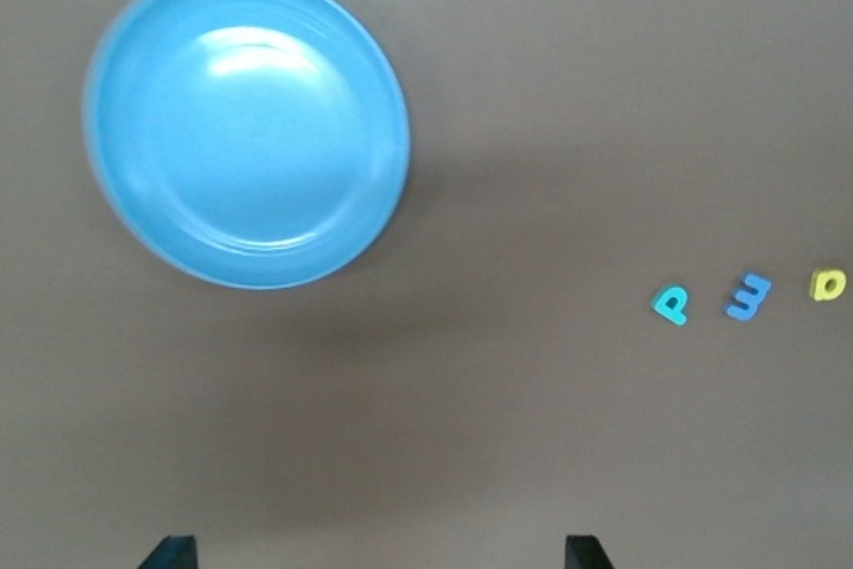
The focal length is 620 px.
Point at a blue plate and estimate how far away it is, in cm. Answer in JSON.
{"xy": [244, 113], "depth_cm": 40.4}
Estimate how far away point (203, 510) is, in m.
0.512
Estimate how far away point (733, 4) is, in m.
0.412
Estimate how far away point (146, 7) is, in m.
0.364
